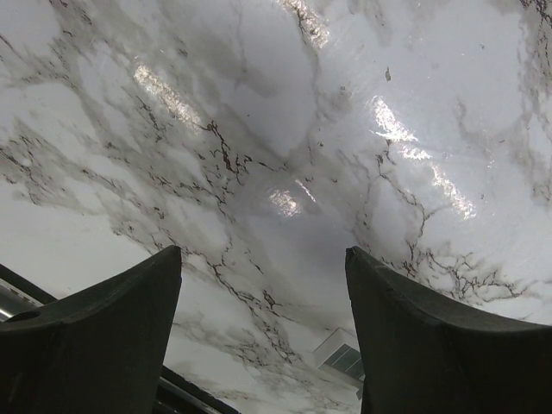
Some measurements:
**Which is nearest the camera out of the surface at column 481, row 255 and the surface at column 0, row 101?
Options: the surface at column 481, row 255 | the surface at column 0, row 101**
the surface at column 0, row 101

**Compare the surface at column 467, row 17 with the surface at column 455, row 347: which one is closer to the camera?
Options: the surface at column 467, row 17 | the surface at column 455, row 347**
the surface at column 455, row 347

**distance the surface at column 455, row 347 and the surface at column 481, row 255
Options: 4 in | 12 in | 7 in | 2 in**
7 in

**How distant is the surface at column 52, row 124 from the surface at column 417, row 146?
Options: 7 in | 3 in | 16 in**
7 in

